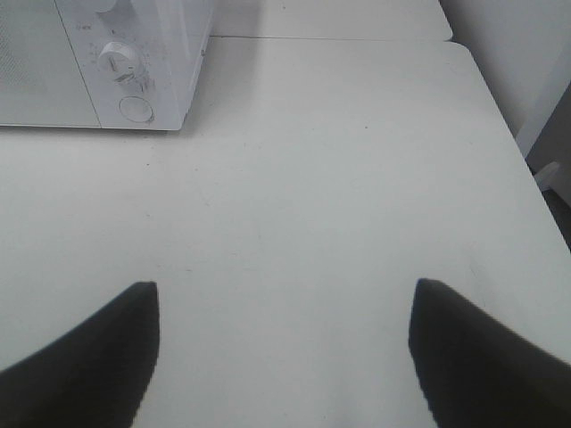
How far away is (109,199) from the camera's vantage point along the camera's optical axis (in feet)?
1.541

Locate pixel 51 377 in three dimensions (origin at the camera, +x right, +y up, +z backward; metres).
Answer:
(-0.038, -0.029, -0.073)

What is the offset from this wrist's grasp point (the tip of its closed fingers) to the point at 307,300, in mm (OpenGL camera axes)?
(19, -60, -271)

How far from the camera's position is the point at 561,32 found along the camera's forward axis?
507 millimetres

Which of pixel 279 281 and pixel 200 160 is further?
pixel 200 160

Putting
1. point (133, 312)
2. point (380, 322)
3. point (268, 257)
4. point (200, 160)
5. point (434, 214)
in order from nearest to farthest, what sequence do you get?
point (133, 312) < point (380, 322) < point (268, 257) < point (434, 214) < point (200, 160)

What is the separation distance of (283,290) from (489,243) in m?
0.209

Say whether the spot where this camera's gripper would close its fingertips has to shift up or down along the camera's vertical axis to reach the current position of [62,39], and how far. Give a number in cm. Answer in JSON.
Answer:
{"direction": "up", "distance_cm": 18.5}

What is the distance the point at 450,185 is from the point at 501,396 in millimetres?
440

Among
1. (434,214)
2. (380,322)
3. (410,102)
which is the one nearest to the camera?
(380,322)

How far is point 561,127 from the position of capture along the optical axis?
50.35 inches

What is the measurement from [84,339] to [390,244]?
1.239 ft

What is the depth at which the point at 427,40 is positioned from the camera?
0.701 meters

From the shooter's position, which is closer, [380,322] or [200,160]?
[380,322]

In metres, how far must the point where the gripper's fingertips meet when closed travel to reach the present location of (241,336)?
0.265

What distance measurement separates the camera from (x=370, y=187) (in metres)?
0.487

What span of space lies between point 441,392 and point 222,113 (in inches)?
19.81

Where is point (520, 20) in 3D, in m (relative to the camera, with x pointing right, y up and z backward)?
(0.308, 0.231, -0.588)

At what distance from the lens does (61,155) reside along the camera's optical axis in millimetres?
513

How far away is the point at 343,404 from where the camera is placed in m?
0.335

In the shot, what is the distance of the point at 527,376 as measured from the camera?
0.241 ft

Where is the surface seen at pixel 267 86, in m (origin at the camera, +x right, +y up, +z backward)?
(-0.024, 0.151, -0.610)

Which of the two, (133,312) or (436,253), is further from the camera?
(436,253)

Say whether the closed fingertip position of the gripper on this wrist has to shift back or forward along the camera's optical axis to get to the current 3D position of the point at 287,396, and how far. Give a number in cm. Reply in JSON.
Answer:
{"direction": "forward", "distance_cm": 21.8}

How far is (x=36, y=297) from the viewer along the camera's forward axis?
0.392 m

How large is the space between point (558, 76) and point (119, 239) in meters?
0.524

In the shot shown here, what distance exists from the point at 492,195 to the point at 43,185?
1.581 ft
